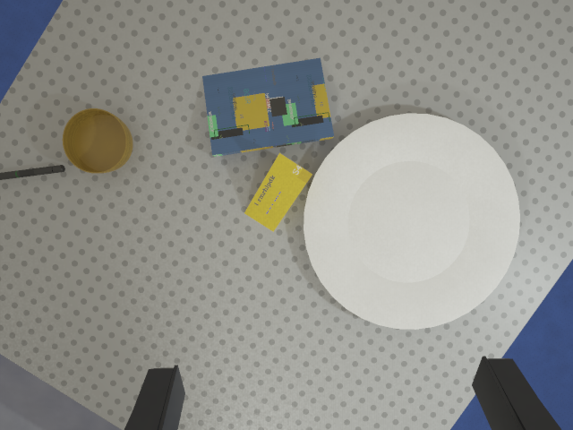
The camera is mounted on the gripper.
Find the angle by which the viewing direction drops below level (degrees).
86
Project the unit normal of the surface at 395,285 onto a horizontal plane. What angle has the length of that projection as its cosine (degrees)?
74
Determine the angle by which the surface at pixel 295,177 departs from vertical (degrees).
57
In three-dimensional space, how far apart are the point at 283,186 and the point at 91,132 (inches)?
9
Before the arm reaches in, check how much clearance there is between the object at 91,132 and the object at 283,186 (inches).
6
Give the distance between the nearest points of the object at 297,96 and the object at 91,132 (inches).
4
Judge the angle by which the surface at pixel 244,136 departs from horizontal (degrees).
13
